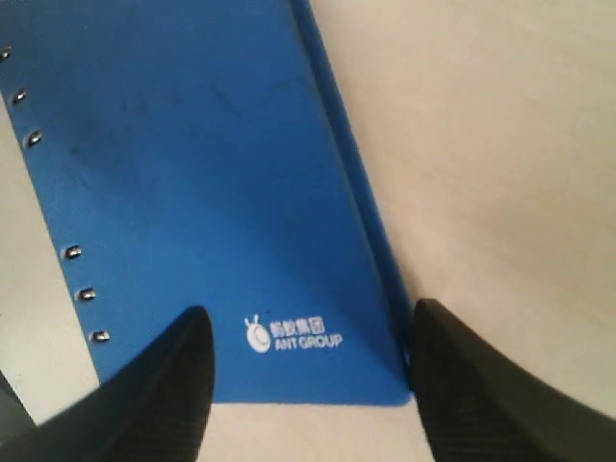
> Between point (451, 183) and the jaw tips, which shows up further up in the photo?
In the photo, point (451, 183) appears further up.
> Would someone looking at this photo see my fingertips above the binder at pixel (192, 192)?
No.
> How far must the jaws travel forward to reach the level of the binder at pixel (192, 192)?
Roughly 1.6 in.
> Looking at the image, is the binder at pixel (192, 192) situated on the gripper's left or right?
Looks like left.
